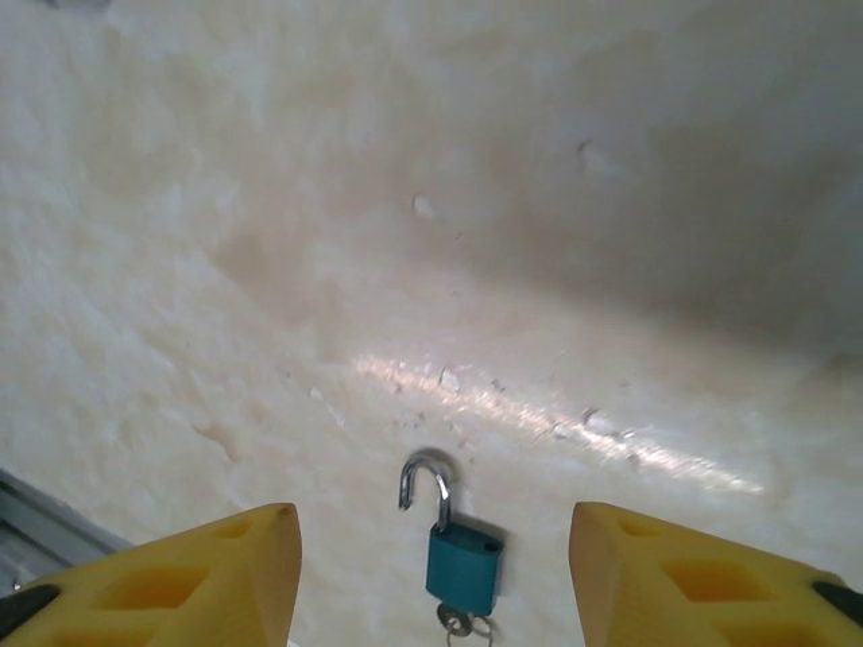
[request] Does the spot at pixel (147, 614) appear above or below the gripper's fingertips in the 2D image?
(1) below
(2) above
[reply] (1)
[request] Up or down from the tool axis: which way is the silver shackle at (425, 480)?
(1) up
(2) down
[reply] (2)
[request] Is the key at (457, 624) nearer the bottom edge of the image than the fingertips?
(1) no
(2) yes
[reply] (2)
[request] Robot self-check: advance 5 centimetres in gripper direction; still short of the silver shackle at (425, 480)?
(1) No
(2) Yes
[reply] (2)
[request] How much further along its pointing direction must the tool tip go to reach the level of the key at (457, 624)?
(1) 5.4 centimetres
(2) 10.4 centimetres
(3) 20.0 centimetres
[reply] (1)
